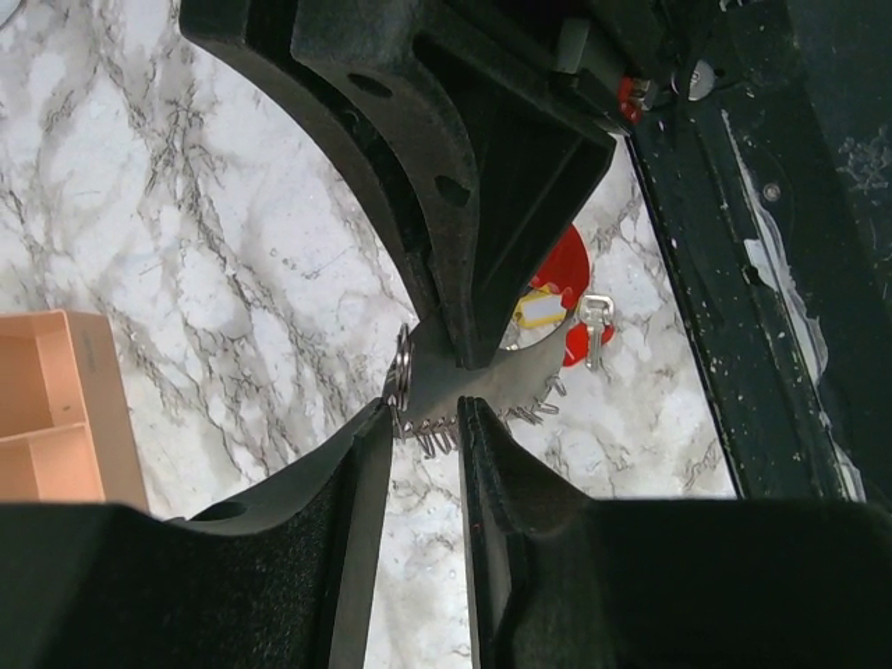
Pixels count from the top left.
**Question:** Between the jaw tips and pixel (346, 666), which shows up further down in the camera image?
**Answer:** pixel (346, 666)

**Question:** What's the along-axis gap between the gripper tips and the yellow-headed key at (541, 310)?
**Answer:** around 7 inches

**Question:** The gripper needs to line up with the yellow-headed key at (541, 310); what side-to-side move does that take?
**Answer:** 3 inches right

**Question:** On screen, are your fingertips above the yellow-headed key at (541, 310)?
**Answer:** no

